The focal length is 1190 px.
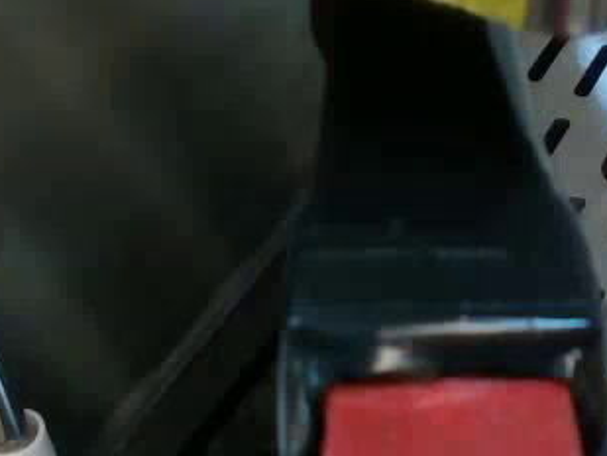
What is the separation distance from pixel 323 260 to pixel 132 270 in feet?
0.543

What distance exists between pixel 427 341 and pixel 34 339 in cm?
15.3

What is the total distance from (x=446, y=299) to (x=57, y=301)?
0.506ft

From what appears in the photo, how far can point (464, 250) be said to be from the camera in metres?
0.099

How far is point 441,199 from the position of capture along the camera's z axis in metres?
0.105

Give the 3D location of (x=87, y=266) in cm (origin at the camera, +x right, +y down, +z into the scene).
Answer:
(-4.3, 0.8, 24.3)

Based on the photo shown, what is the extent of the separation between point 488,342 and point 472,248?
0.40 inches

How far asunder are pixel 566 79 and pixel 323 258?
28.6cm

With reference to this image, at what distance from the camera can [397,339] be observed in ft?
0.303

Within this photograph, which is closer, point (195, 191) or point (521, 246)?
point (521, 246)

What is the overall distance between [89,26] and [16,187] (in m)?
0.032

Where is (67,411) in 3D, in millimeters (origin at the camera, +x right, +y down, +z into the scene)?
(-49, 38, 251)

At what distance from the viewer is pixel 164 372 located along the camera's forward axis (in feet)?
0.929

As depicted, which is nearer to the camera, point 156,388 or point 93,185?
point 93,185

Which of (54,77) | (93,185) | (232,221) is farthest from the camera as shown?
(232,221)

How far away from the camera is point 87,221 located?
238 millimetres

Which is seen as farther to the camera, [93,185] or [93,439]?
[93,439]

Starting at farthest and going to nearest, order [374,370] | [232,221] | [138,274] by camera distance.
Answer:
[232,221], [138,274], [374,370]

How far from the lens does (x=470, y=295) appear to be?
0.095m

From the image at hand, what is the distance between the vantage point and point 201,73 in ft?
0.858

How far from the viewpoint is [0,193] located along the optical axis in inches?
8.33

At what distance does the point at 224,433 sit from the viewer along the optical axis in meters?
0.271

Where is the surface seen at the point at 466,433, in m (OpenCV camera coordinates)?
(0.012, 0.015, 0.089)
